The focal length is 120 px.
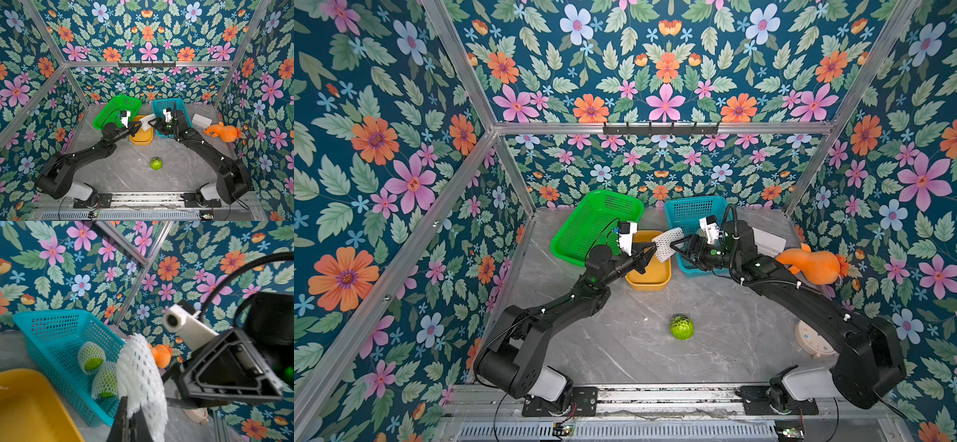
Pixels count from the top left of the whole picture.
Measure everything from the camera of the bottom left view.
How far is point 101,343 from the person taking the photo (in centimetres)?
47.4

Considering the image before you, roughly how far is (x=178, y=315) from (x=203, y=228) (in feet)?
2.125

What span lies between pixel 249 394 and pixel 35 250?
0.503 meters

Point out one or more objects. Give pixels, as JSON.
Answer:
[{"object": "teal mesh basket", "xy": [53, 335]}]

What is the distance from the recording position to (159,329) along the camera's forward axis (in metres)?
0.765

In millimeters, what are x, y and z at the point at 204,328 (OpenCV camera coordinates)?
(80, -4, 185)

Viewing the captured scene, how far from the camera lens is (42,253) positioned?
0.313 m

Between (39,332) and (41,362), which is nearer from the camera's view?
(41,362)

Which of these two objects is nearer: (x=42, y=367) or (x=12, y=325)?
(x=42, y=367)

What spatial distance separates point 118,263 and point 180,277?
33.7 centimetres

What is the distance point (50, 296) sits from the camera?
1.284ft

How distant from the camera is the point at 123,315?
0.824 meters

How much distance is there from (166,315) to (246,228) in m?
0.643

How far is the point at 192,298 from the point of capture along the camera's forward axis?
0.677m

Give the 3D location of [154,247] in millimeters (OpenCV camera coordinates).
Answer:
(35, -430, 690)

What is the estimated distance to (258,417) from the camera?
647 millimetres

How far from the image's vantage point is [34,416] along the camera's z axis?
223mm

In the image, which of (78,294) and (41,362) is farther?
(78,294)
